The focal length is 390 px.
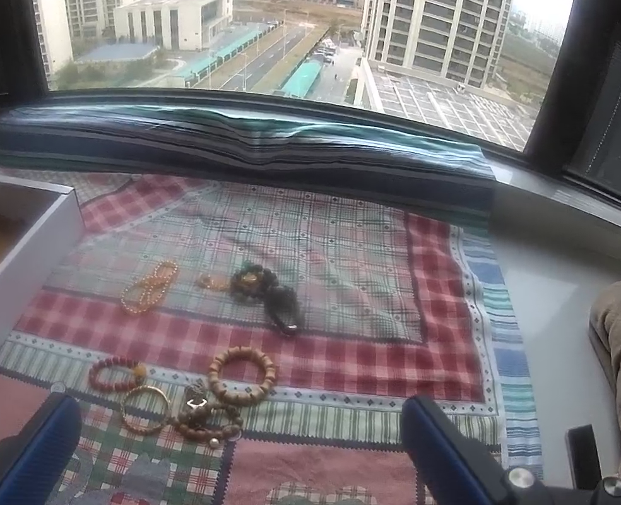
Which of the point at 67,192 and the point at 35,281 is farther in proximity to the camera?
the point at 67,192

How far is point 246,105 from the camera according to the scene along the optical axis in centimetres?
79.2

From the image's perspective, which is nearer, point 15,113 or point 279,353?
point 279,353

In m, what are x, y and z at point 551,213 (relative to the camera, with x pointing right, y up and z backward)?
(0.574, 0.099, -0.784)

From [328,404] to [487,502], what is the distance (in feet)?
1.402

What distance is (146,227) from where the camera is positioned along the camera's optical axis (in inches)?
25.66

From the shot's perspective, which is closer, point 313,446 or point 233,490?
point 233,490

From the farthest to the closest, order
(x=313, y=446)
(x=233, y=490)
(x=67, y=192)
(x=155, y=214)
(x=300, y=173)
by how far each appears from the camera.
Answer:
(x=300, y=173) > (x=155, y=214) > (x=67, y=192) > (x=313, y=446) > (x=233, y=490)

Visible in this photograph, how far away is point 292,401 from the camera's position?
467 mm

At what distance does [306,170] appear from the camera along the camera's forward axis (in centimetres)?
76.5

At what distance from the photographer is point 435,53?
0.759 meters

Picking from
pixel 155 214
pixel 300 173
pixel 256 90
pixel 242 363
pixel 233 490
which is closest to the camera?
pixel 233 490

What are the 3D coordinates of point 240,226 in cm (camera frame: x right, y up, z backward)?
(-12.4, 4.6, -68.2)

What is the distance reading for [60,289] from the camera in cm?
52.4

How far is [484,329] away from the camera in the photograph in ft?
1.965

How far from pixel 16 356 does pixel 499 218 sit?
0.956m

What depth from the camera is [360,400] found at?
0.484m

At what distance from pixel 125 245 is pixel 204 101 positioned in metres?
0.375

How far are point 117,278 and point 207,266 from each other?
0.149m

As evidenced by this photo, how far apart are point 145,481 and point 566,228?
98.5 cm

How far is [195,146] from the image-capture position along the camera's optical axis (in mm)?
735

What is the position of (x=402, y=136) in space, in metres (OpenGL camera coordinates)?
(0.201, 0.244, -0.783)

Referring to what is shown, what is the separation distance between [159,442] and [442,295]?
1.623 ft
